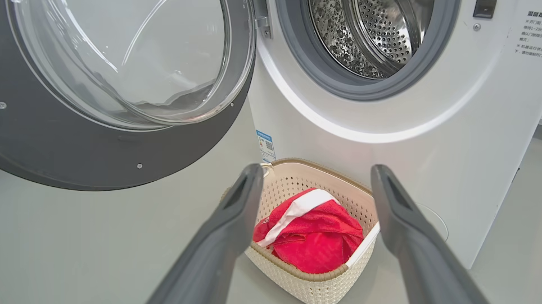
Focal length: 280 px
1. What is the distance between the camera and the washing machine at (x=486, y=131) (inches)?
That's 13.1 in.
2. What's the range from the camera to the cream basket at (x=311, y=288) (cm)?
Its depth is about 40.5 cm.
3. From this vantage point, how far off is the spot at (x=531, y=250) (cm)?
Estimated at 47.1 cm.
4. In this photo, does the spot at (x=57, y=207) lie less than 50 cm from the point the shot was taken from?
No
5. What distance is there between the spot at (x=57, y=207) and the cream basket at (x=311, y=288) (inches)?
I get 30.9 in.
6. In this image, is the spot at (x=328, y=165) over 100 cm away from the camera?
No
